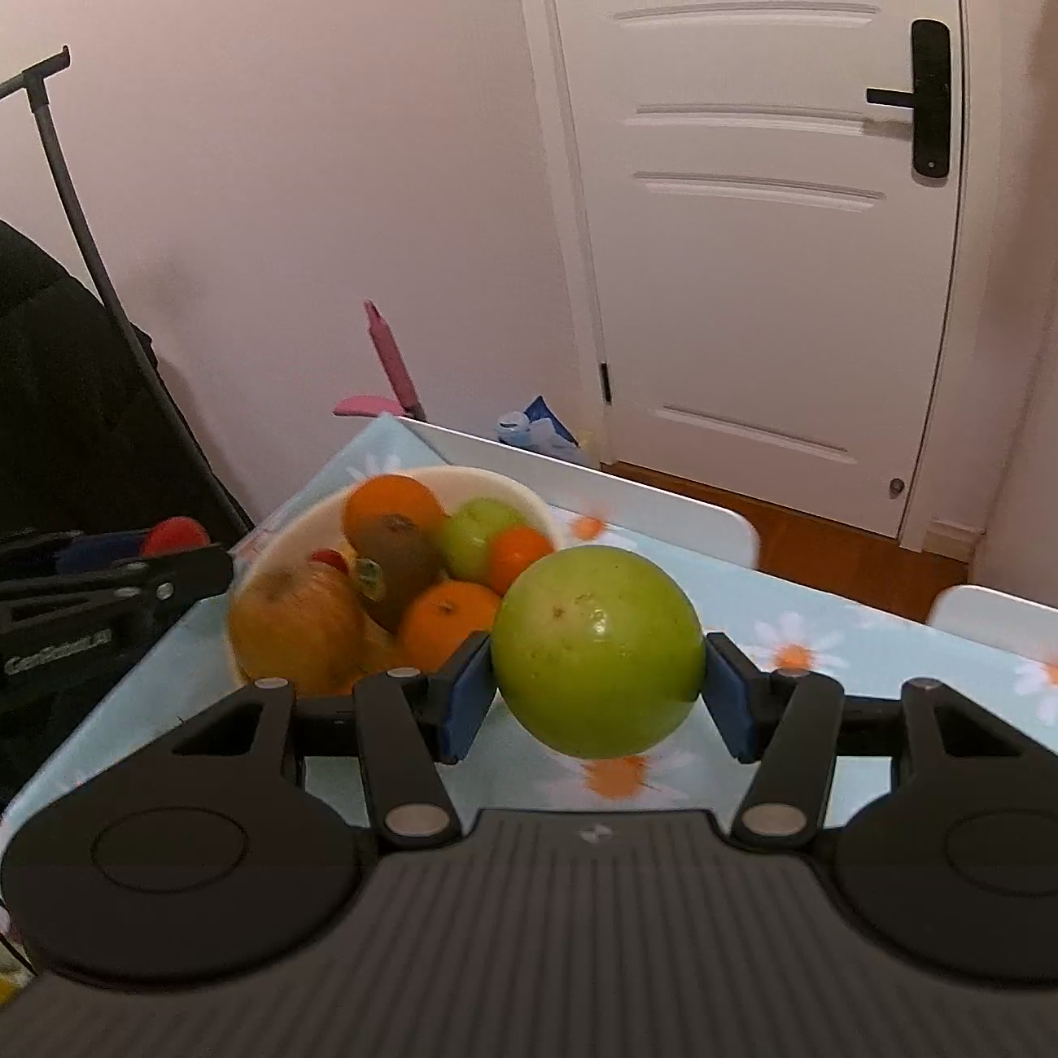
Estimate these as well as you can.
The green fruit seen at column 465, row 538 is fixed. To meet it, should the green apple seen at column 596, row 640 go farther from the camera or closer to the camera? Reply with one of those two words.
farther
As seen in the frame, should the green fruit seen at column 465, row 538 be carried up or down to reach the light blue daisy cloth seen at column 501, row 773?
down
The bowl seen at column 316, row 531 is where the light blue daisy cloth seen at column 501, row 773 has to end up. Which way does it move, left or right?
left
Camera-relative depth: does the green apple move closer or farther to get to the light blue daisy cloth seen at column 501, row 773?
farther
